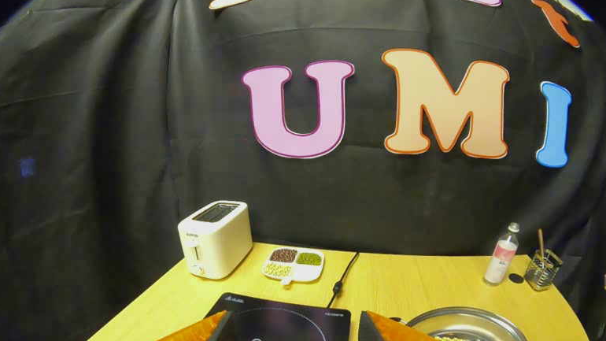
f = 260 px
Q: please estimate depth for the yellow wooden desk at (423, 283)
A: About 50.6 centimeters
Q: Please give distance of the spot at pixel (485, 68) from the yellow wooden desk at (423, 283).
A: About 64.8 centimeters
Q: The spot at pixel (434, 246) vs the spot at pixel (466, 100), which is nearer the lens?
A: The spot at pixel (466, 100)
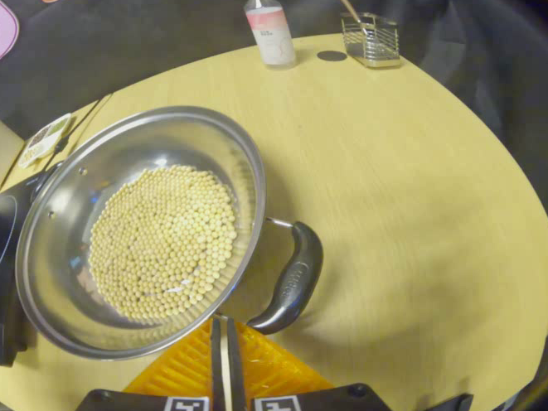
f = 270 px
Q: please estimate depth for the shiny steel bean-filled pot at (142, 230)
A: About 25.9 centimeters
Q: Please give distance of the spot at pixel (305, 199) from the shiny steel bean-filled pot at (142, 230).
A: About 17.5 centimeters
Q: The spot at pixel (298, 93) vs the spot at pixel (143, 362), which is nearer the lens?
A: The spot at pixel (143, 362)
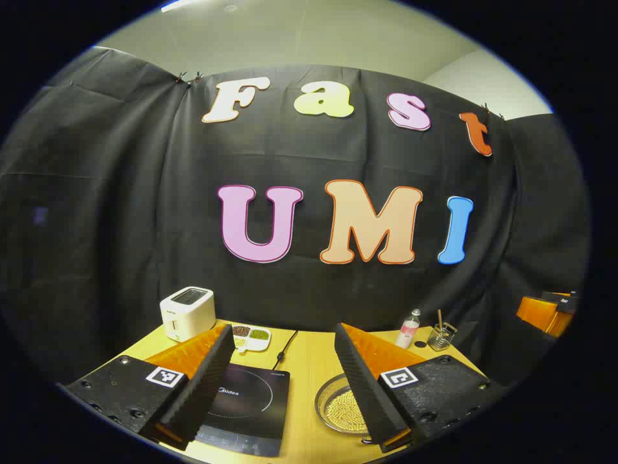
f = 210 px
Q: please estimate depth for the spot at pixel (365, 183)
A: About 64.5 centimeters
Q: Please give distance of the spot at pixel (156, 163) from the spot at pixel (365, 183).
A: About 81.6 centimeters
